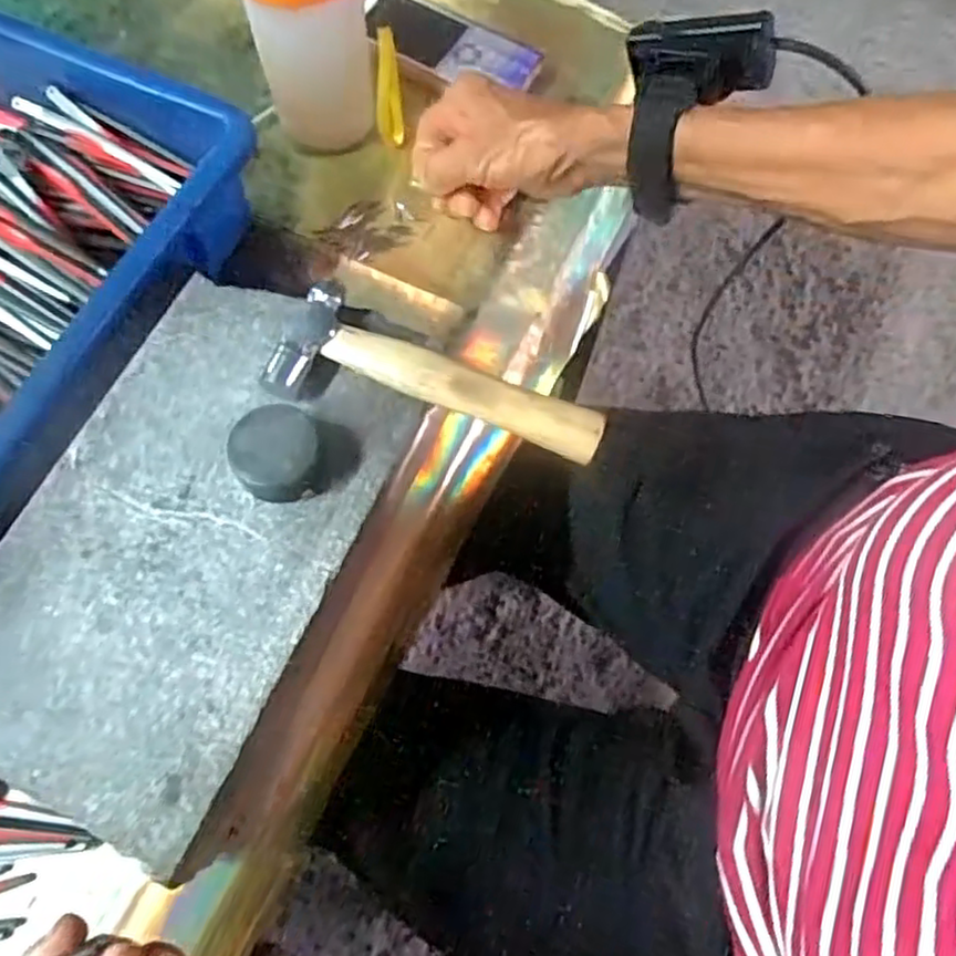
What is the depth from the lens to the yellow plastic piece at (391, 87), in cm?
45.2
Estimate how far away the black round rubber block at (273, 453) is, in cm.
32.9
